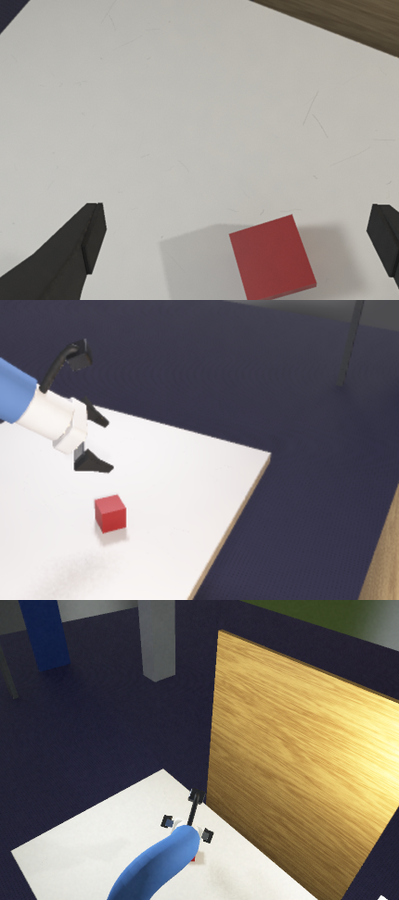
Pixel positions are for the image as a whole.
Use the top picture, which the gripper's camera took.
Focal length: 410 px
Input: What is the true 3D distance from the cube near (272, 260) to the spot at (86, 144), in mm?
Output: ~218 millimetres
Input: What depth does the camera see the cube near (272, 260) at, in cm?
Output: ~27.9 centimetres
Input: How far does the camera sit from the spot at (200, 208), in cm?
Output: ~35.3 centimetres
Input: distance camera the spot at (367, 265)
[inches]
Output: ~12.0 inches
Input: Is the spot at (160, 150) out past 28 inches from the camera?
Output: no
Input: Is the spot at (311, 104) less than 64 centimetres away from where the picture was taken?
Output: yes
